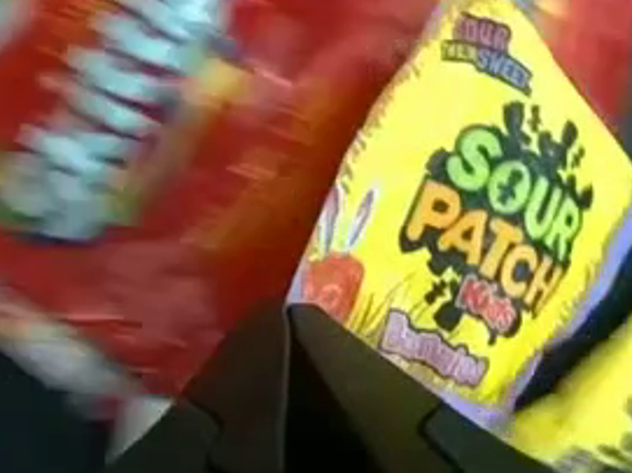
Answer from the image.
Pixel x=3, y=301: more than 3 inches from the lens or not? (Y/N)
Y

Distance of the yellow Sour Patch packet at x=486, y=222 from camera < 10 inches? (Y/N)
Y

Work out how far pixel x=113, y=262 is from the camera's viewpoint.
Close to 4.7 inches.

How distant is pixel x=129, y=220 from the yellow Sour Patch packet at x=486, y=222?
Approximately 2.4 inches.

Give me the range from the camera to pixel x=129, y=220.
Looks like 4.6 inches.

